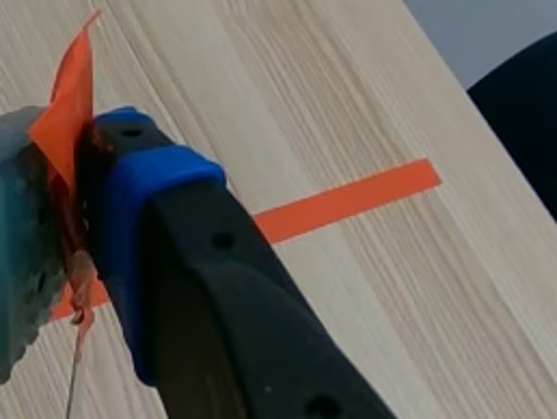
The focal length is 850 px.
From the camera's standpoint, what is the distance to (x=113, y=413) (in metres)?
0.419

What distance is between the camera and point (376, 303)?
1.655 ft

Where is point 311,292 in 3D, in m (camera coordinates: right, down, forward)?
(0.018, 0.046, 0.492)

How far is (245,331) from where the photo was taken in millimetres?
77

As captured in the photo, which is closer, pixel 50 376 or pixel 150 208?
pixel 150 208

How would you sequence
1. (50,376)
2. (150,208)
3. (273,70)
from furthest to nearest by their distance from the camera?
(273,70) > (50,376) > (150,208)

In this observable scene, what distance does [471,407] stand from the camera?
499mm

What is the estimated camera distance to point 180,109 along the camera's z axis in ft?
1.681

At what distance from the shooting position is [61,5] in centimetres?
51.2

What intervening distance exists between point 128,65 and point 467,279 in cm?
24.4

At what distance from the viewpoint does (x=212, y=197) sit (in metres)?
0.101

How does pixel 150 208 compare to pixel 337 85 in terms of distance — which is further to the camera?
pixel 337 85

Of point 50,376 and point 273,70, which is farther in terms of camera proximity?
point 273,70

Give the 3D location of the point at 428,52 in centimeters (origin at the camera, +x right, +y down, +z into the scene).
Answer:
(10.5, -11.2, 61.1)

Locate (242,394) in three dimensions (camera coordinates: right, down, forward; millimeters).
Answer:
(-3, 15, 70)

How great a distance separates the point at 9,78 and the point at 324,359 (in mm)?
441

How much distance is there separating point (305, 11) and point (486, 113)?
0.558 feet

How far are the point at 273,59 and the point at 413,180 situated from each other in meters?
0.119

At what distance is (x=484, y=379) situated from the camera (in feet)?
1.674

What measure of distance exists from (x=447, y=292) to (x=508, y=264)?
0.051 metres

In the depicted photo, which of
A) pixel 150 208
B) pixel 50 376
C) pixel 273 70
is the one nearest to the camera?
pixel 150 208

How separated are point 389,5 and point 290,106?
0.132 meters

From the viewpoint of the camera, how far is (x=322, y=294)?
1.621 ft
